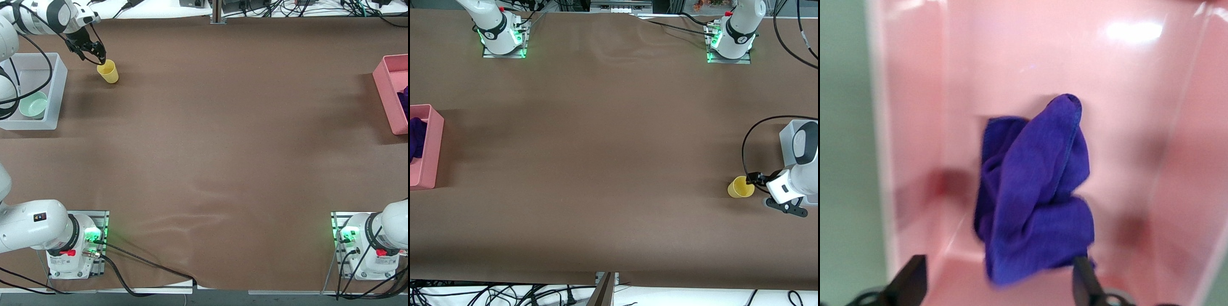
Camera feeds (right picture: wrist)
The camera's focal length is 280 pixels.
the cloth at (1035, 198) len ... 5.7 inches
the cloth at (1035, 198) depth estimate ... 9.6 inches
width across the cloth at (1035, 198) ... 4.0 inches
